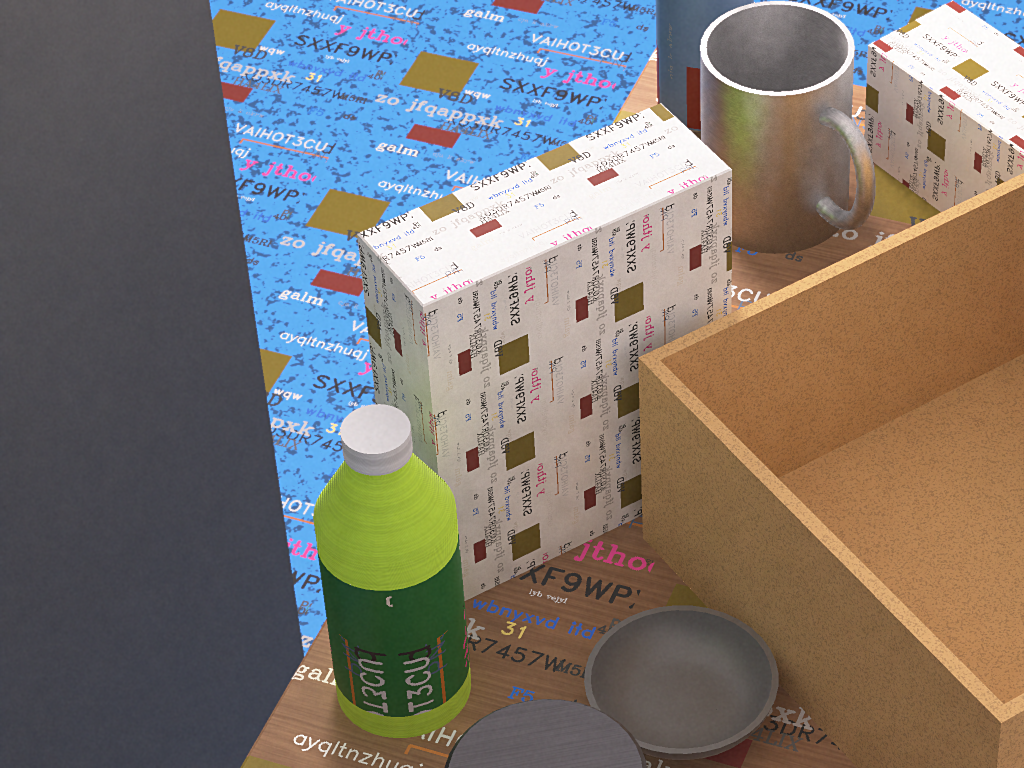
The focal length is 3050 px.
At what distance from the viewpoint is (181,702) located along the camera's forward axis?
209.1 cm

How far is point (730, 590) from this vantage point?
1.403 meters

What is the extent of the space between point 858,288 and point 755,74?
0.226m

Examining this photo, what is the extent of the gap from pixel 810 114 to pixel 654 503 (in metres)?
0.238

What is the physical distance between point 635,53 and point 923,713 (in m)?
1.840

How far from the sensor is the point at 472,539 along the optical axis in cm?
141.9

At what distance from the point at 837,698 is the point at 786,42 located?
41.1cm

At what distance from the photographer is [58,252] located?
175.8cm

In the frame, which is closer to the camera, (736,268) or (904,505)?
(904,505)

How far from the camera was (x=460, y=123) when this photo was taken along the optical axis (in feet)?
9.817

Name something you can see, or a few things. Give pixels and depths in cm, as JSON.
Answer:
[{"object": "bottle", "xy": [392, 581], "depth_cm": 131.3}, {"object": "box", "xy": [546, 329], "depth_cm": 135.9}]

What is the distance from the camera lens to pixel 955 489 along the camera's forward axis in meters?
1.477

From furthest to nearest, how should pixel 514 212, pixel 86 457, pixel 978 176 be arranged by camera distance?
pixel 86 457, pixel 978 176, pixel 514 212

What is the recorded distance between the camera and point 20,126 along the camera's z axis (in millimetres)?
1679

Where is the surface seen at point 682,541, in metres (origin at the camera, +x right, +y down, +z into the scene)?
(0.080, 0.074, 1.428)

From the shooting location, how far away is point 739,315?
1.402m

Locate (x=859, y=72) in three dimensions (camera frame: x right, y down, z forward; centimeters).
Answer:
(34.4, -30.9, 302.0)

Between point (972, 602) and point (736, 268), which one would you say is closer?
point (972, 602)
